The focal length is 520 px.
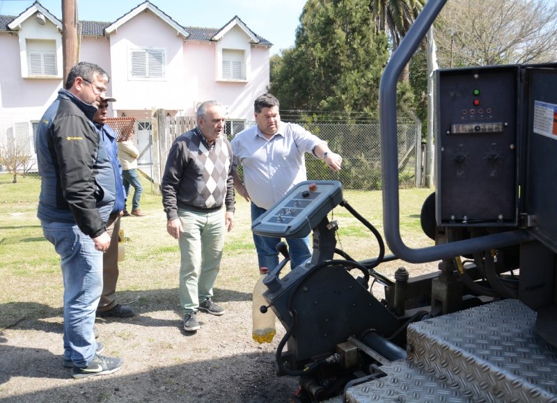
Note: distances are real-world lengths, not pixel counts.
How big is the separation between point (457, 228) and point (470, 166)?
1.58 feet

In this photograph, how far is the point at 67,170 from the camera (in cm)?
336

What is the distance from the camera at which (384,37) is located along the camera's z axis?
710 inches

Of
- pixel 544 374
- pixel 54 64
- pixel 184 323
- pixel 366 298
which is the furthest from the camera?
pixel 54 64

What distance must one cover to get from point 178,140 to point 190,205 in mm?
580

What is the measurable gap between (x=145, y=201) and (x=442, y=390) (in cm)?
1142

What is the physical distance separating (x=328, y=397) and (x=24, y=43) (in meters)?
26.0

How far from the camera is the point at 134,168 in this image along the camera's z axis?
10.6m

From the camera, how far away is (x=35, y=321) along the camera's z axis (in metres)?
4.74

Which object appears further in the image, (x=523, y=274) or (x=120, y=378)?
(x=120, y=378)

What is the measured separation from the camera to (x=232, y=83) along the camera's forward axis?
2617cm

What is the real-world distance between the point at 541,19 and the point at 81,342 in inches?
178

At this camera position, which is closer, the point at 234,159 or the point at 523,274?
the point at 523,274

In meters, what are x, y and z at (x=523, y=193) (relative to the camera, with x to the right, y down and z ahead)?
(1.02, -0.03, 2.15)

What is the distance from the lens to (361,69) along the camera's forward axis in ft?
58.7

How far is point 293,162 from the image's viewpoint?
477cm

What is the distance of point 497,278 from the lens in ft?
8.00

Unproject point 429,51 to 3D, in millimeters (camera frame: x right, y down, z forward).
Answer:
(4476, -4466, 15383)

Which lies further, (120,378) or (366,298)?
(120,378)

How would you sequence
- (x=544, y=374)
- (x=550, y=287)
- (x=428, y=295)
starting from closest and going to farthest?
1. (x=544, y=374)
2. (x=550, y=287)
3. (x=428, y=295)

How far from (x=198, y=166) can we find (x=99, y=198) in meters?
0.97

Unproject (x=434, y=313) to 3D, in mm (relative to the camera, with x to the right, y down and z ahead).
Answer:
(878, 630, 2910)

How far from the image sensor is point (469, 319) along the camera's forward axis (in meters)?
2.47
